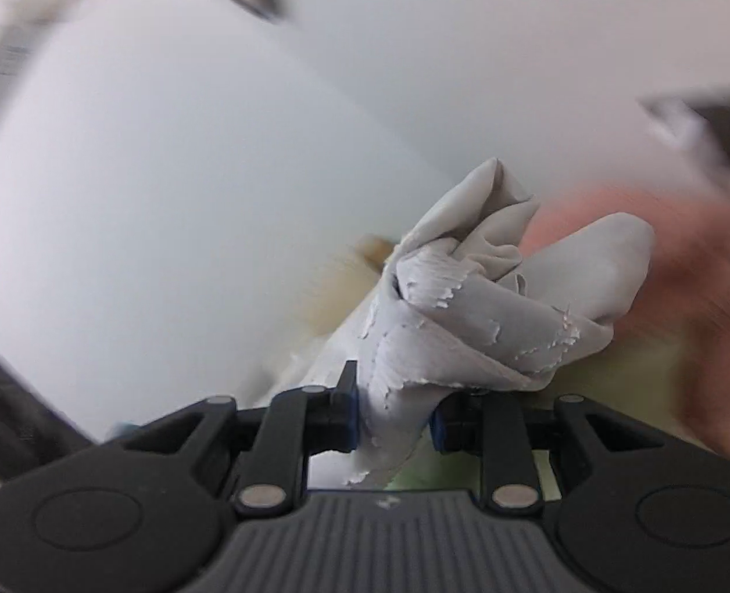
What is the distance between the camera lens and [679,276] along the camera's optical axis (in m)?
0.26

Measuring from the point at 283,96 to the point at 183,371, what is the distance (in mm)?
941

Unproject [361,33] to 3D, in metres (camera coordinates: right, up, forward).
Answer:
(-0.012, 0.482, 0.691)

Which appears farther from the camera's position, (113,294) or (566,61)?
(113,294)

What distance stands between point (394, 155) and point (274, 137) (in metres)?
0.36

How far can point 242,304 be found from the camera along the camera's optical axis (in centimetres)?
131.1

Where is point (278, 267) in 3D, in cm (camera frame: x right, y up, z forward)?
(-26.3, 8.6, 128.8)

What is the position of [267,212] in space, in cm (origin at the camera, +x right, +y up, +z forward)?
(-29.3, 24.7, 124.7)

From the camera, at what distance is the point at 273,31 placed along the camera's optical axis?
1.03 m

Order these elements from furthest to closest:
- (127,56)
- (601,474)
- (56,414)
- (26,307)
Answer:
(56,414) → (26,307) → (127,56) → (601,474)

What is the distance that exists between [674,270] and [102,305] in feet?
5.00

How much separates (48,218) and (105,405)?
2.344 feet

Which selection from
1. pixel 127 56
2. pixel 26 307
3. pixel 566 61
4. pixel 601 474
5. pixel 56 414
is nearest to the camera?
pixel 601 474

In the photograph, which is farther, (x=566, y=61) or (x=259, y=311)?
(x=259, y=311)

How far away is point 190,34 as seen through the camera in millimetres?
1071

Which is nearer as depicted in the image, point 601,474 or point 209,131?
point 601,474

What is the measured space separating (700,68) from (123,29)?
1.48 m

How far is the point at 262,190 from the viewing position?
1.23m

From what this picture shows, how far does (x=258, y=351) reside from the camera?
1.35 meters

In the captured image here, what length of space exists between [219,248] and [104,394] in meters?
0.76

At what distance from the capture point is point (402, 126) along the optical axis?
3.573 ft

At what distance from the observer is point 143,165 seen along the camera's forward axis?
1.17m

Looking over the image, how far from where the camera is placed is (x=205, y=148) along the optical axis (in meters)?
1.18
